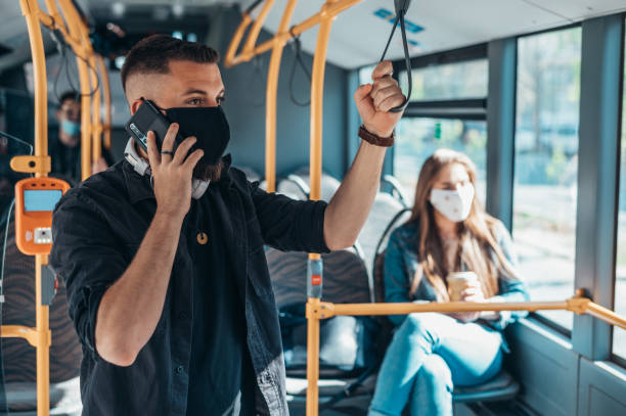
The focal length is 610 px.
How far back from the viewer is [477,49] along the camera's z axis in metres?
3.71

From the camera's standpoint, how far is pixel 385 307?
7.45ft

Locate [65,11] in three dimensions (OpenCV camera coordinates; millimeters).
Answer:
(-1143, -909, 2840)

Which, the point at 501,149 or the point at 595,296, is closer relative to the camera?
the point at 595,296

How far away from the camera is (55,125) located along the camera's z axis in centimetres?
721

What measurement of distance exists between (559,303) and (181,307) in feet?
5.53

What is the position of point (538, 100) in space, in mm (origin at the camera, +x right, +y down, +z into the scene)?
(1264, -602, 3438)

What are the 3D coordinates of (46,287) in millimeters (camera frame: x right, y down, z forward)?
(-930, 279, 2143)

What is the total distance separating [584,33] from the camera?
262 cm

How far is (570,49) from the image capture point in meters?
2.98

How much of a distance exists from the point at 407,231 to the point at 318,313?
105cm

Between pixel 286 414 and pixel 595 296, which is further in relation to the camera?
pixel 595 296

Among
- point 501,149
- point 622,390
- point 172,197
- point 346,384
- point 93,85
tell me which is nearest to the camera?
point 172,197

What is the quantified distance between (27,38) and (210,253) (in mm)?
5783

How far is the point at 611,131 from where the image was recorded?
2.58 m

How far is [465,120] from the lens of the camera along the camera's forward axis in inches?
156

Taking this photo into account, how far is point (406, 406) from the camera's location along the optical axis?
2834mm

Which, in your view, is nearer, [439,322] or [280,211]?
[280,211]

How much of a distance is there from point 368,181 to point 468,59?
261 cm

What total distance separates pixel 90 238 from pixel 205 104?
0.42 m

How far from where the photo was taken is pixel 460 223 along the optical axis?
3203 millimetres

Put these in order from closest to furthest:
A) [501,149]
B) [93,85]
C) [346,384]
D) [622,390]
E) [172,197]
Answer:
[172,197] → [622,390] → [346,384] → [501,149] → [93,85]

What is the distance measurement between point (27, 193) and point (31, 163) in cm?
11
